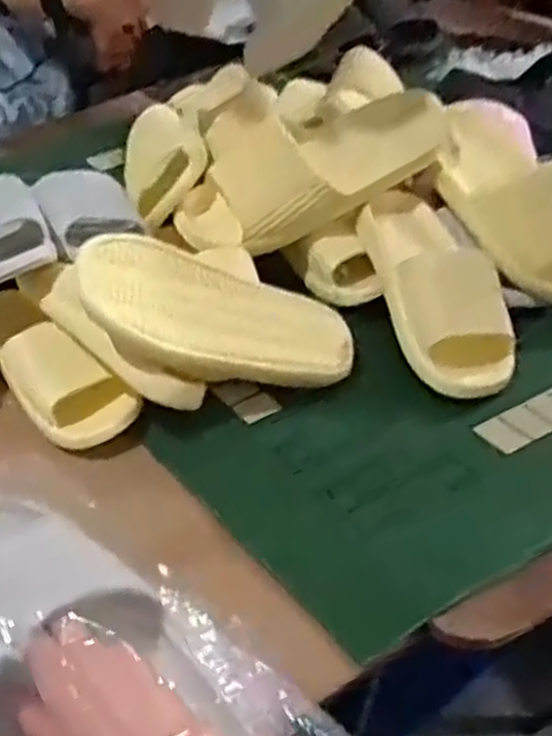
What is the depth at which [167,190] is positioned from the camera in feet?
3.082

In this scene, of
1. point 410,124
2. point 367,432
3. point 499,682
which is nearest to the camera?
point 367,432

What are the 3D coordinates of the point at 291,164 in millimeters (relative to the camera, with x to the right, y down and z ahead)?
(7, -195, 922)

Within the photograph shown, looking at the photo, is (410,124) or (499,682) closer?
(410,124)

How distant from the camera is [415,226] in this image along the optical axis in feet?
3.132

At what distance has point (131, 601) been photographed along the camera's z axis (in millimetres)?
468

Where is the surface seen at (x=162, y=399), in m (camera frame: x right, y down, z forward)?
(-0.103, 0.030, 0.744)

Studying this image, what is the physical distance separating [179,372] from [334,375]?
0.144 m

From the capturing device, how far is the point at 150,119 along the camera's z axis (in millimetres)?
991

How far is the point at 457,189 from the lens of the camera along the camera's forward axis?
37.37 inches

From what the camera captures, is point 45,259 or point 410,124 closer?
point 45,259

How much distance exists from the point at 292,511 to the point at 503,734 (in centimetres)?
90.5

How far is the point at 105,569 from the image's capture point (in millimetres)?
481

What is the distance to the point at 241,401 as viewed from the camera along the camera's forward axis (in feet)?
2.546

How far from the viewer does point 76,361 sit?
29.44 inches

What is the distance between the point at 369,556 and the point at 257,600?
0.121 m

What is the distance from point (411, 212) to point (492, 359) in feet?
0.730

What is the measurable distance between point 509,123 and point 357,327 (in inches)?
14.16

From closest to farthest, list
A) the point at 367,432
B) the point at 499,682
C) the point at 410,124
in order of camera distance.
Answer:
the point at 367,432 → the point at 410,124 → the point at 499,682

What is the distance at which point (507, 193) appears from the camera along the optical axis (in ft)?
3.035

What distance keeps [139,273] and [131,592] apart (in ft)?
1.003

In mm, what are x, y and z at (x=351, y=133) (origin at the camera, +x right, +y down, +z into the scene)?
(65, -223, 934)
